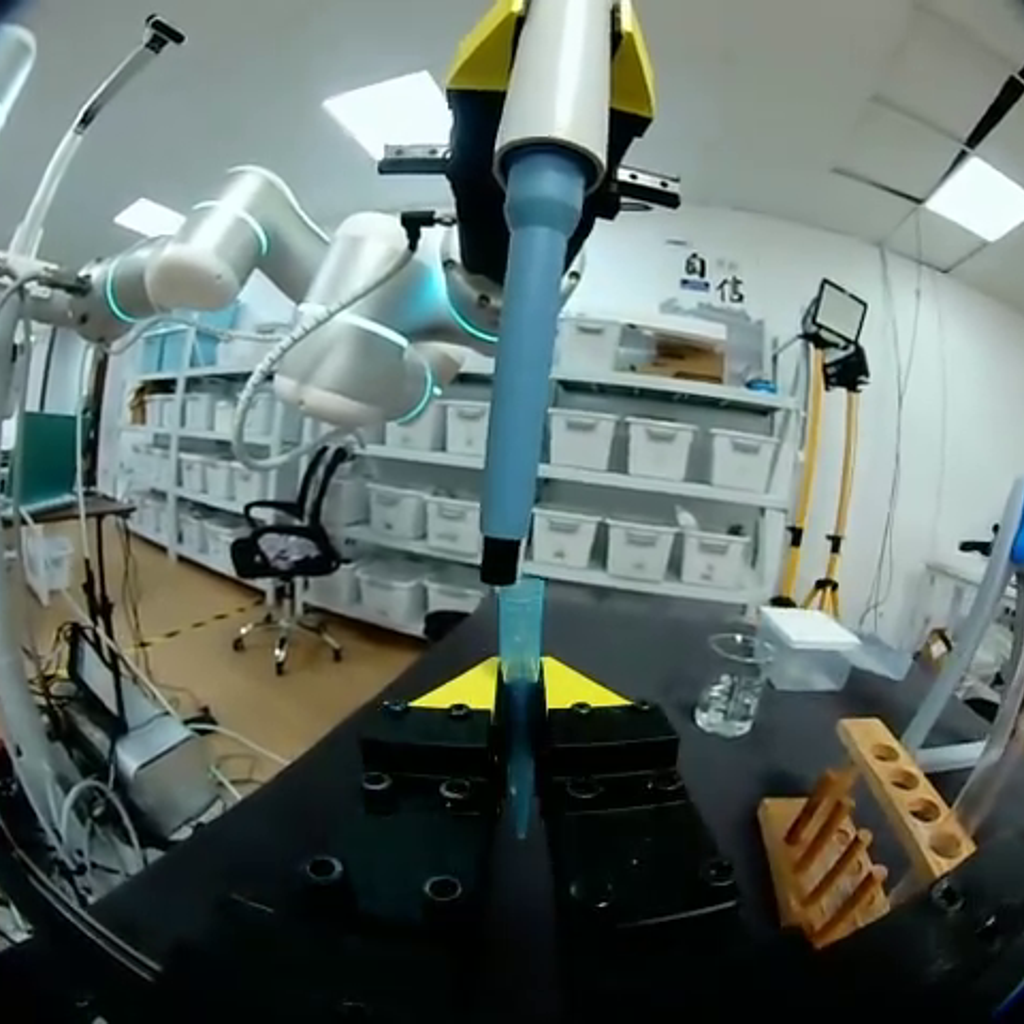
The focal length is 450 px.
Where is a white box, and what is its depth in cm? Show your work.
Position in the image: (583, 436)
Opposite edges: (577, 466), (583, 413)
Size in pixels = √((583 − 577)² + (466 − 413)²) = 53 px
Real size ≈ 21.9 cm
Distance from the camera = focal length × real size ÷ size in pixels = 450 × 21.9 ÷ 53 = 185.9 cm
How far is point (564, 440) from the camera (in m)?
1.845
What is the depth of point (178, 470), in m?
2.532
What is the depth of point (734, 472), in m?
1.701
